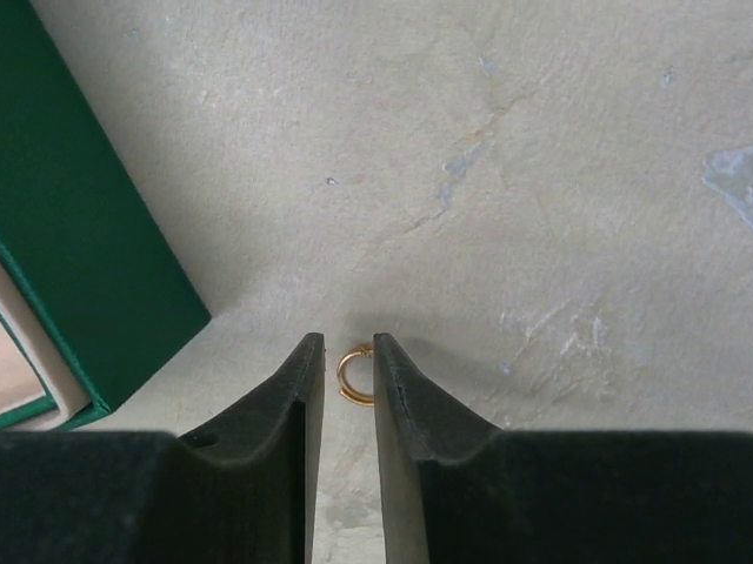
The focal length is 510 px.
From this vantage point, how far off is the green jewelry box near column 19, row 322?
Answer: The depth is 0.110 m.
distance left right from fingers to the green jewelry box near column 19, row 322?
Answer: It's 0.071 m to the left.
